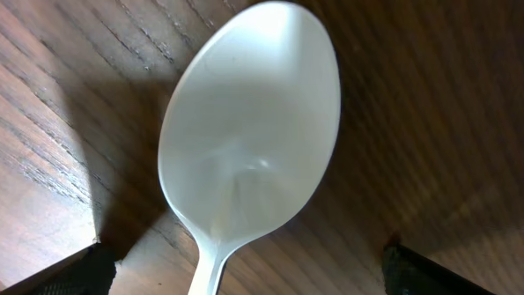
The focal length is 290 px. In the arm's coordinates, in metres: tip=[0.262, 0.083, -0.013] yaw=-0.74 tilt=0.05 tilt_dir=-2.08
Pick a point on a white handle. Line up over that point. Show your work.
White handle: at (210, 269)
Spot straight below the gripper: (241, 256)
Error right in the image ≈ -0.011 m
Error up in the image ≈ 0.000 m
Image right, in the arm's axes = (cos(yaw), sin(yaw)) = (cos(-0.74), sin(-0.74)) = (0.738, -0.674)
Image up, in the arm's axes = (-sin(yaw), cos(yaw)) = (0.674, 0.738)
Move = error right × image right + error up × image up = -0.011 × (0.738, -0.674) + 0.000 × (0.674, 0.738) = (-0.008, 0.007) m
New position = tip + move = (0.262, 0.083) + (-0.008, 0.007) = (0.254, 0.090) m
Distance to move = √((-0.008)² + 0.007²) = 0.011 m
Lined up already (within 0.02 m)? 0.011 < 0.02, so yes
